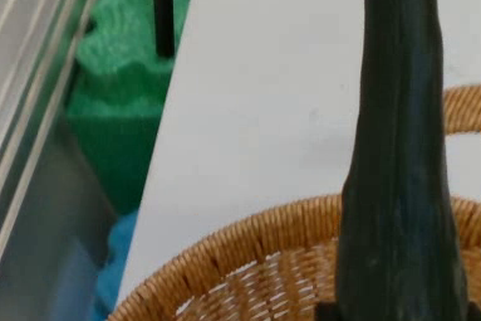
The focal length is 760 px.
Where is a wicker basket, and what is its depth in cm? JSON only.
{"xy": [229, 306], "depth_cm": 35.3}
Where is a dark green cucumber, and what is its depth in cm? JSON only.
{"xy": [402, 293], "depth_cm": 16.0}
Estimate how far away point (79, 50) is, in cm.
67.7
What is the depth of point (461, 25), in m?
0.537
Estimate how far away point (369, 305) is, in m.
0.162
